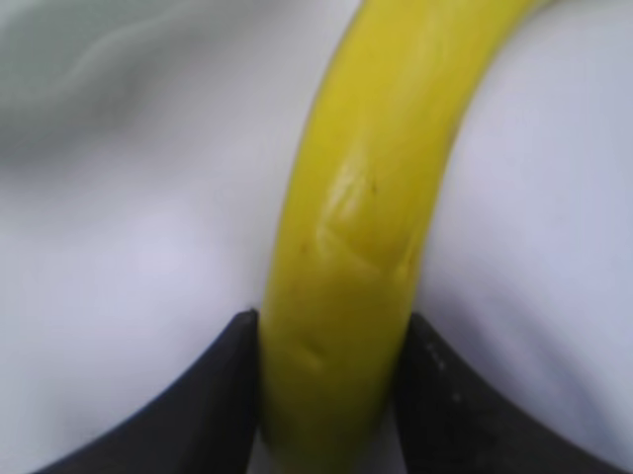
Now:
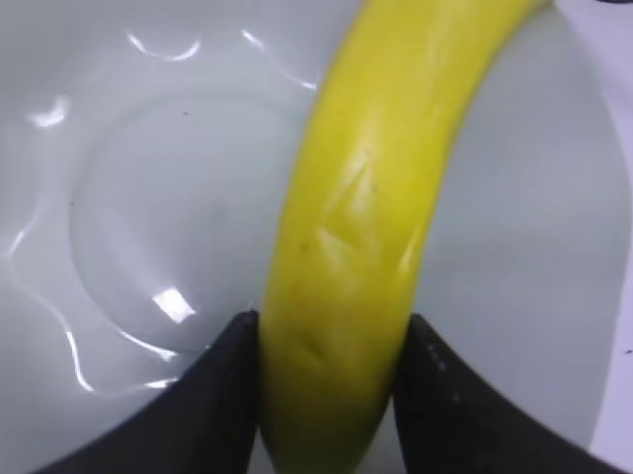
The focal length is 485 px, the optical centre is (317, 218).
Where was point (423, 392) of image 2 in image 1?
on the gripper
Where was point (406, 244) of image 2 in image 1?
moved
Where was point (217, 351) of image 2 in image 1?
on the gripper
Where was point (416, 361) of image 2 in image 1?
on the gripper
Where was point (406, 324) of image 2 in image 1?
on the gripper
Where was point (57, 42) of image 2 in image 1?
out of view
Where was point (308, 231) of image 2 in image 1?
moved
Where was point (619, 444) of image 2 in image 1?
out of view
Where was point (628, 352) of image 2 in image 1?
out of view
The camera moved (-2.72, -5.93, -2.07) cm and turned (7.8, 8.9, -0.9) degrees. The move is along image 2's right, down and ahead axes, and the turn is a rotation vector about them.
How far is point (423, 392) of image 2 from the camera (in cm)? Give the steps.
Match in image 1: it moves with the camera, so can't triangulate
Estimated depth: about 9.2 cm
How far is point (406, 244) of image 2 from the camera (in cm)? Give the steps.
Match in image 1: it moved, so can't triangulate
Estimated depth: about 9.7 cm
